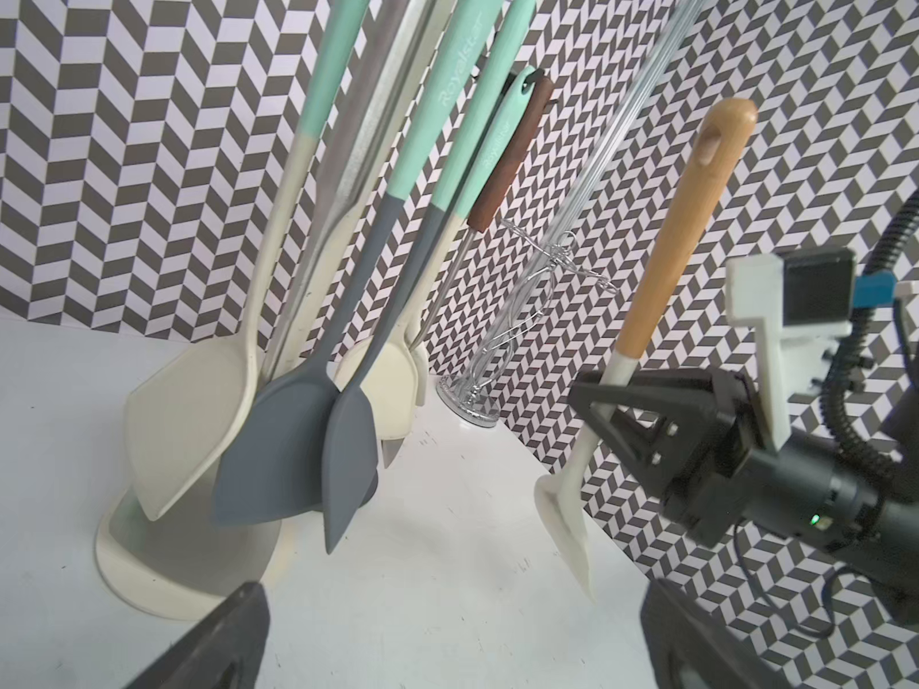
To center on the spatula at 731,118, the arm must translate right.
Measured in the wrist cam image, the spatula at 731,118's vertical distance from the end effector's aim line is 0.11m up.
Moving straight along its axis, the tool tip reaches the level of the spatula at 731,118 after 0.15m.
